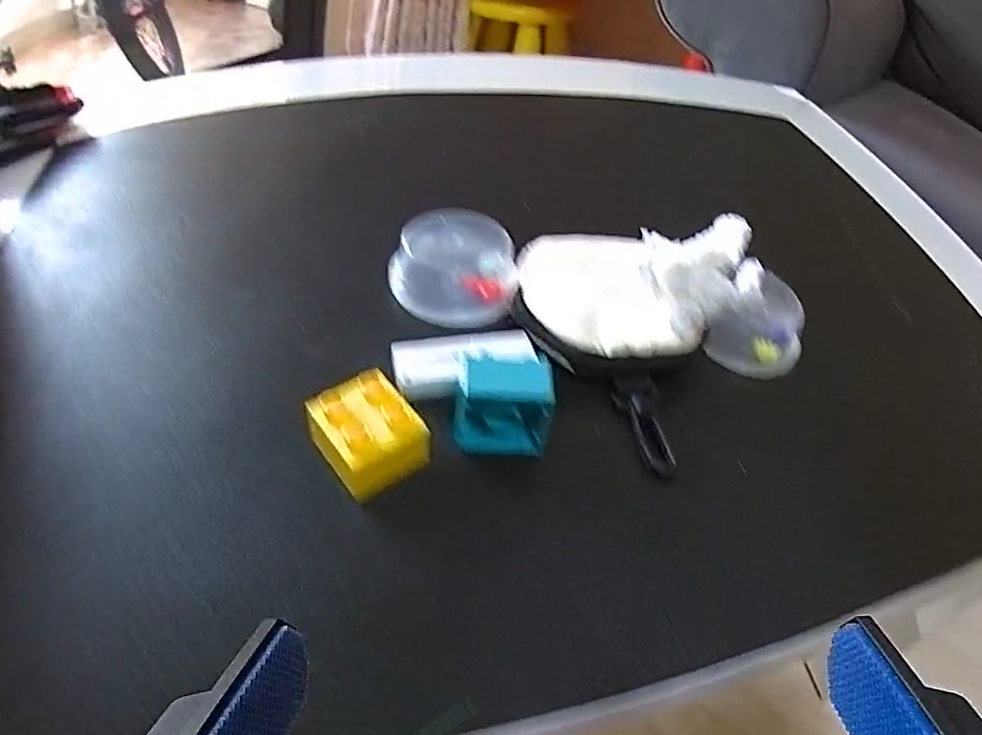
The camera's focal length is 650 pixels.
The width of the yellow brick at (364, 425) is 3.4 cm.
